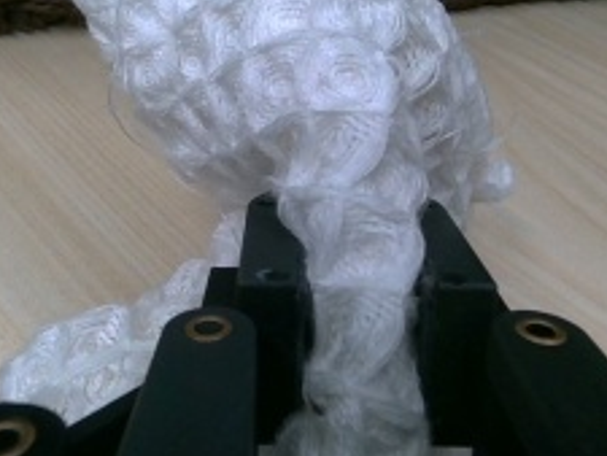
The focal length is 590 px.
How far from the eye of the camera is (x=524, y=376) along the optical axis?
2.46 inches

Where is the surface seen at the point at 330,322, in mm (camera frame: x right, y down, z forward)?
(4, 13, 80)

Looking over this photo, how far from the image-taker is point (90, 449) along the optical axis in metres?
0.06

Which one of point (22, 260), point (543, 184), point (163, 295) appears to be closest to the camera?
point (163, 295)

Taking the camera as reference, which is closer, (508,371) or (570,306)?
(508,371)

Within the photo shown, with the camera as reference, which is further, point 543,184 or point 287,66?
point 543,184

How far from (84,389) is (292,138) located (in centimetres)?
5.0

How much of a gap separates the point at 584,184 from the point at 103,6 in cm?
16.0

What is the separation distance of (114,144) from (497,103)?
0.13 m

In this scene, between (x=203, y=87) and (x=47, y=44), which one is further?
(x=47, y=44)

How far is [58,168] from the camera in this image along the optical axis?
17.8cm

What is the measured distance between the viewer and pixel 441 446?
3.14 inches

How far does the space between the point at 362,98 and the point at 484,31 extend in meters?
0.17

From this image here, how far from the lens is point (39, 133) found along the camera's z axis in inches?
7.23

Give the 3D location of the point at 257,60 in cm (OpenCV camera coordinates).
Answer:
(-0.7, -2.5, 8.7)

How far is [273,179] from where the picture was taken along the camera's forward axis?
94 mm

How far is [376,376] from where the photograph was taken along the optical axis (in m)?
0.08

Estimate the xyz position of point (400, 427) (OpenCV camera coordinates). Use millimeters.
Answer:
(12, 26, 78)

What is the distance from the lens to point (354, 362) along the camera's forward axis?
77 mm

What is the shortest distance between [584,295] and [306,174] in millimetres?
122

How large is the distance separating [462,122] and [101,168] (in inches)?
4.58

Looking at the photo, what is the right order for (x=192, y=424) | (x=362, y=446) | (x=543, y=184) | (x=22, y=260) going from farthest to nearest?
(x=543, y=184) > (x=22, y=260) > (x=362, y=446) > (x=192, y=424)

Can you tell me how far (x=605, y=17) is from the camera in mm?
238
